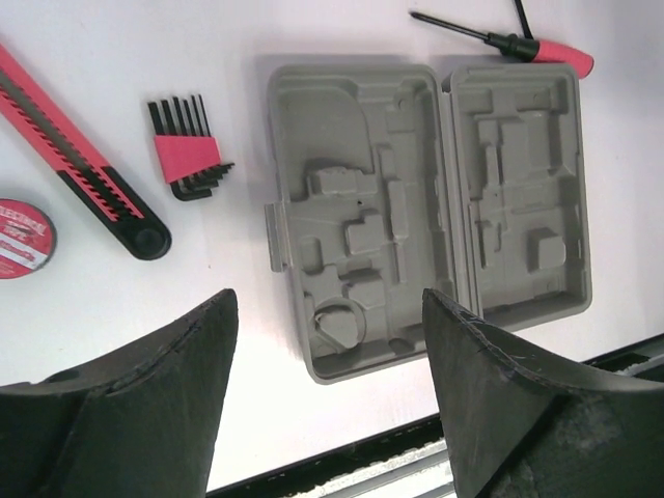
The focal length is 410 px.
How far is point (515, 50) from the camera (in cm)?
31.3
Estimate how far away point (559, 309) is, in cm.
32.8
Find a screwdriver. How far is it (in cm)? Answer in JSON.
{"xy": [529, 51], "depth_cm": 31.3}
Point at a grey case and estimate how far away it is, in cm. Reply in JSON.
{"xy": [418, 186], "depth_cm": 29.2}
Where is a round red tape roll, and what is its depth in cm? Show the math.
Position in the image: (26, 228)
Edges: (28, 204), (28, 274)
Size in pixels = 274 - 204 = 70 px
Actual size ≈ 3.7 cm
Depth = focal length × actual size / size in pixels = 410 × 3.7 / 70 = 21.7 cm
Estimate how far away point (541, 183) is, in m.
0.328
